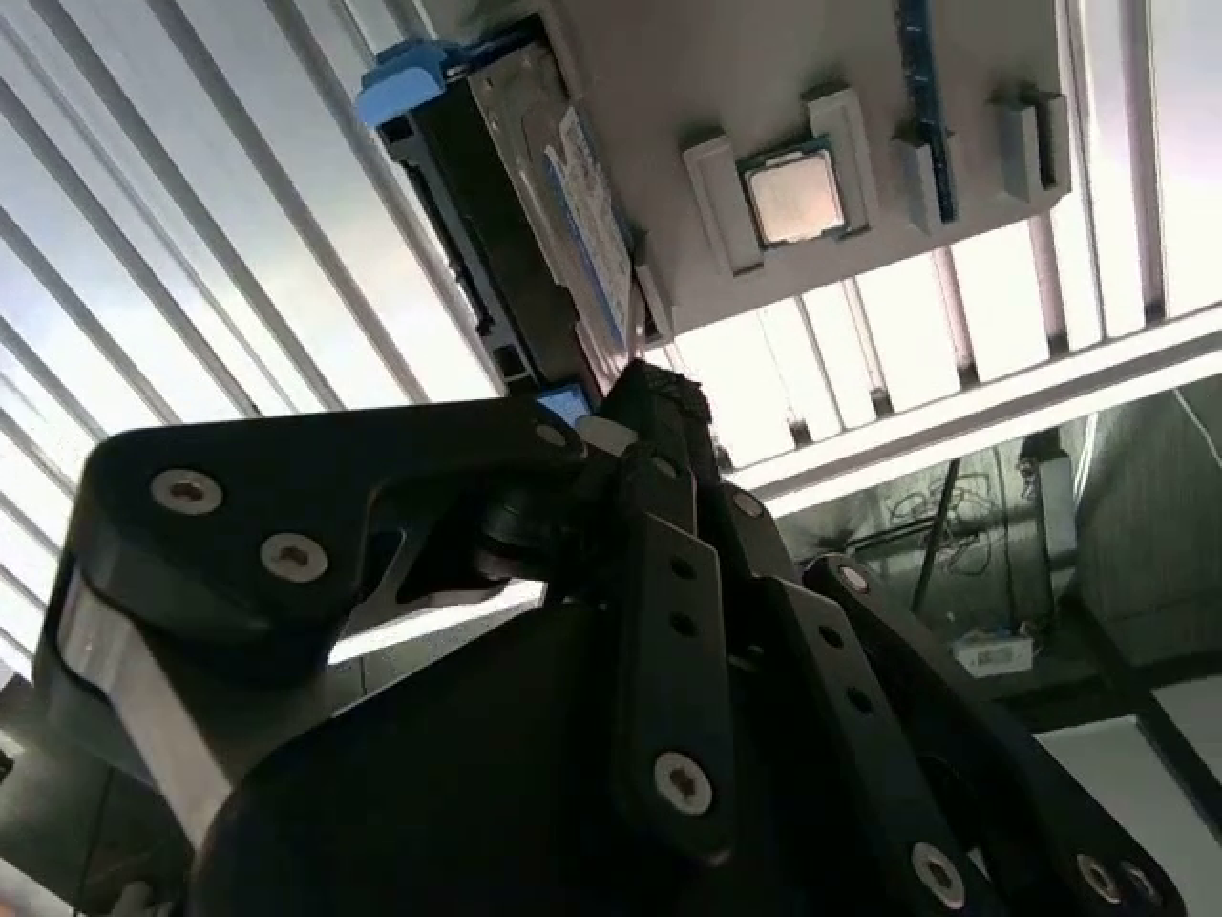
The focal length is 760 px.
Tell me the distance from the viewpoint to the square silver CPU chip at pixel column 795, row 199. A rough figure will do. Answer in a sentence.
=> The square silver CPU chip at pixel column 795, row 199 lies at roughly 29 cm from the camera.
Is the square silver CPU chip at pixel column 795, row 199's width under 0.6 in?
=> No
